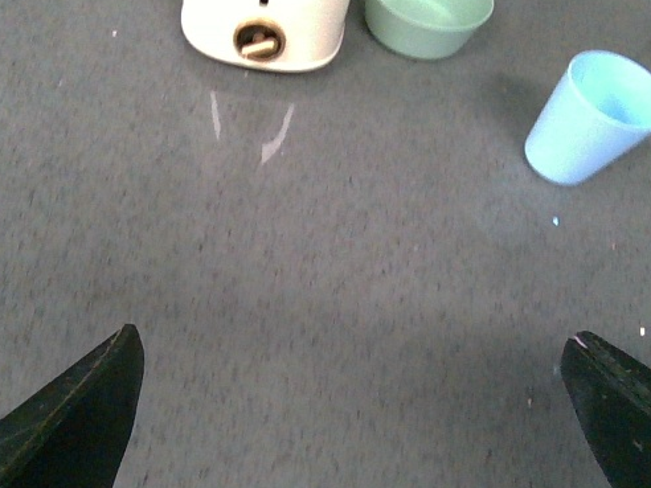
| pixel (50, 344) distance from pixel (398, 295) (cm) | 21.4 |
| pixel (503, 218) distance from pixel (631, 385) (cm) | 33.6 |
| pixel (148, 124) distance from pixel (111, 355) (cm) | 32.7 |
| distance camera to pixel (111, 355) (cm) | 8.6 |
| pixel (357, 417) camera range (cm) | 30.7 |
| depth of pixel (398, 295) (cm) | 35.4 |
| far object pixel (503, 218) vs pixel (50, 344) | pixel (503, 218) |
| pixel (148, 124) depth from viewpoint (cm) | 38.1 |
